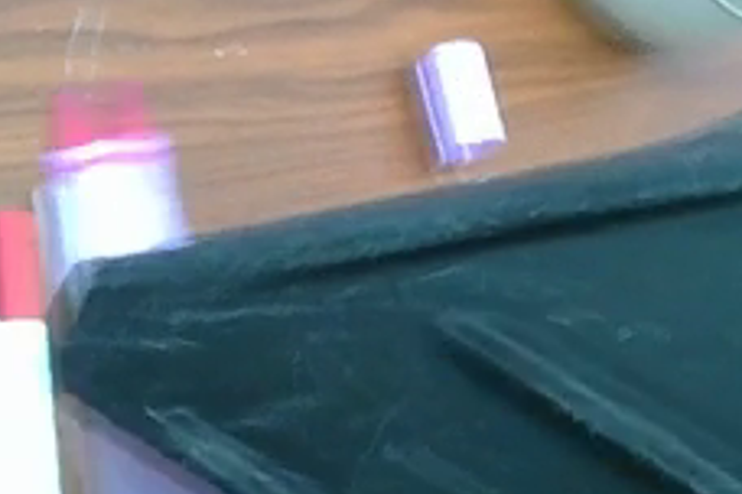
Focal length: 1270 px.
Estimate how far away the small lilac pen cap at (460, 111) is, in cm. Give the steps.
Real size ≈ 4.3 cm
Edge pixels: (443, 43), (472, 156)
Size in the image = √((472 − 443)² + (156 − 43)²) = 117 px
Distance from the camera = focal length × real size ÷ size in the image = 1270 × 4.3 ÷ 117 = 46.7 cm
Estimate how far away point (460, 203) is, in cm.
10.7
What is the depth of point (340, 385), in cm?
11.0
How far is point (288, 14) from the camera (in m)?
0.435
